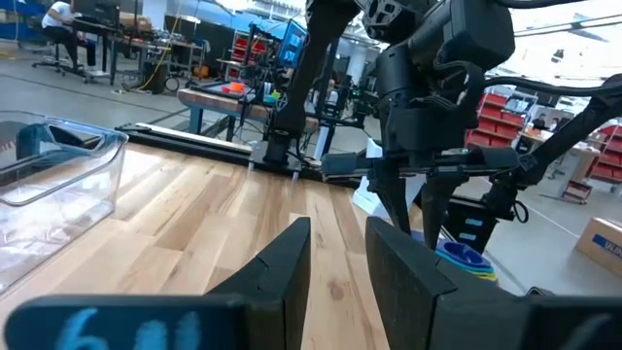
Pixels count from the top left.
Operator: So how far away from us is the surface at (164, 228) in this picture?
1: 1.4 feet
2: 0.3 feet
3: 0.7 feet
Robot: 1
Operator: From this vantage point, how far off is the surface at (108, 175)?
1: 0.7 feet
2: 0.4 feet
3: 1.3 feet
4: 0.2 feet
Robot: 3
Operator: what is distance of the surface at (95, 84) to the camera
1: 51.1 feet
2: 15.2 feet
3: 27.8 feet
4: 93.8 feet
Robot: 2
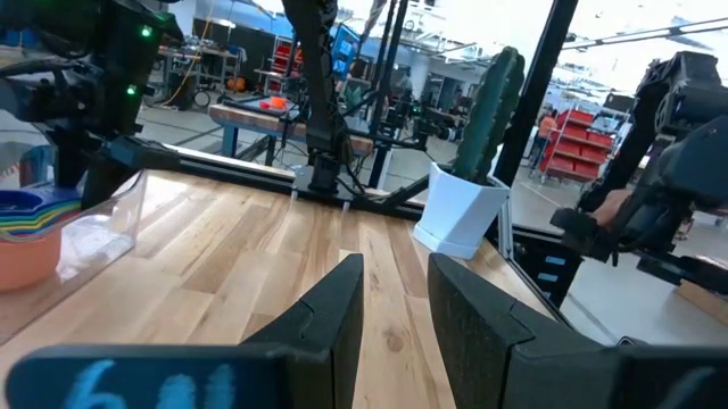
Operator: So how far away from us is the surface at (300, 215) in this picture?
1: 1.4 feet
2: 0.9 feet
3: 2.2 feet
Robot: 3
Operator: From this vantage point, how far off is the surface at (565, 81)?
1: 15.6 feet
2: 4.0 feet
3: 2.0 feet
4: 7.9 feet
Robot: 1
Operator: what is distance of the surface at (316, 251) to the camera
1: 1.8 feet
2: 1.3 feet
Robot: 1
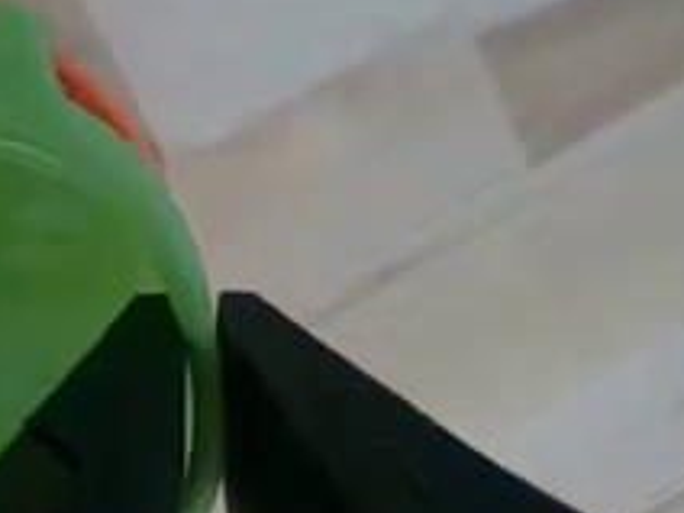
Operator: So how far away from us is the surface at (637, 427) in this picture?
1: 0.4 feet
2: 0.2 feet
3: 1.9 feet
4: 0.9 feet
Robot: 4
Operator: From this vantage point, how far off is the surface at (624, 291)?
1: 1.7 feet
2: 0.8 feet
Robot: 2
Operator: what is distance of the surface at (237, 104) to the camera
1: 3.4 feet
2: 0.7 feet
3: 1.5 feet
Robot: 2
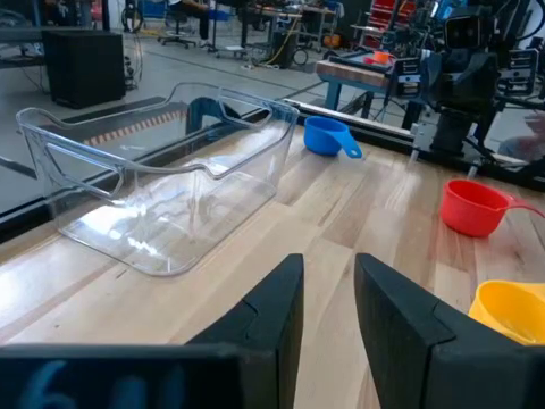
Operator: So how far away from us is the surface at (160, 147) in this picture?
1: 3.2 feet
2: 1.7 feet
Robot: 2
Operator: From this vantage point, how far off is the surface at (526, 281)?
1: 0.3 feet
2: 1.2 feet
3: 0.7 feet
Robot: 2
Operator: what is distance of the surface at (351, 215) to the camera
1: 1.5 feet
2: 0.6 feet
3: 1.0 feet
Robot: 1
